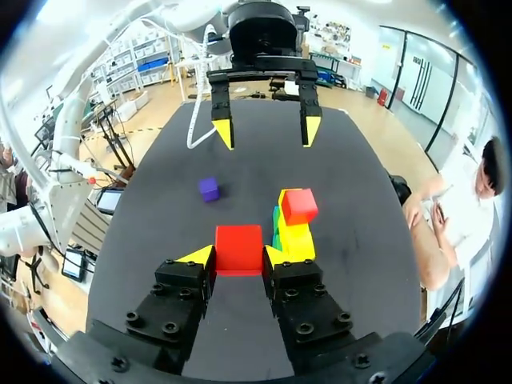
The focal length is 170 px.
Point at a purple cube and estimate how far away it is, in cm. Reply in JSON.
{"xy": [209, 188], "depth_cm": 29.4}
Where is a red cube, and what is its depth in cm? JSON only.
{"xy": [299, 207], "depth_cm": 16.4}
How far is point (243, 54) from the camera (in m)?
0.151
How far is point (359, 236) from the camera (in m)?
0.255
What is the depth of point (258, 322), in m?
0.180
